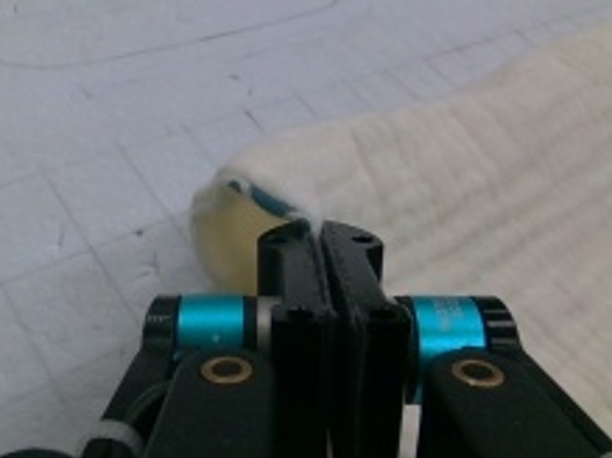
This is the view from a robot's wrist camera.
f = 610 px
Distance of the point at x=155, y=224 from the lens? [cm]
13.9 centimetres

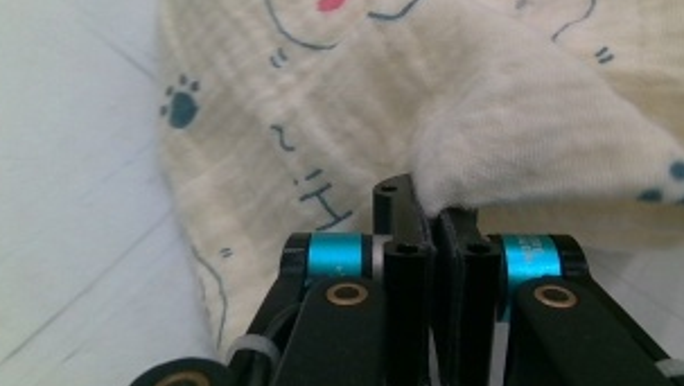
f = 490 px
Distance of the point at x=104, y=251 from the lens? [cm]
13.7 centimetres

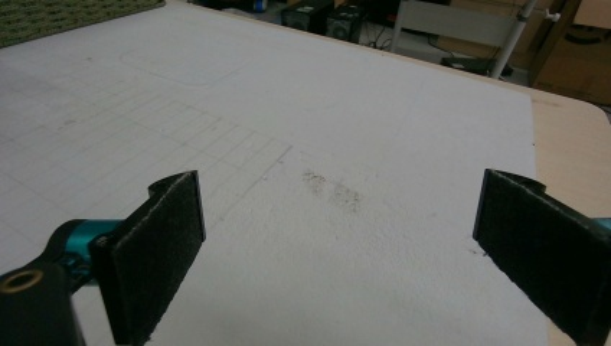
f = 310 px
Distance of the point at x=366, y=69 from the lens? [cm]
40.6 centimetres

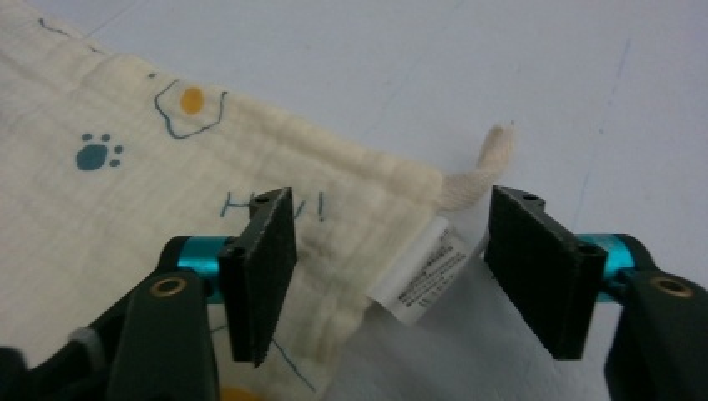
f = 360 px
Distance of the point at x=37, y=134 from the lens? [cm]
13.1 centimetres

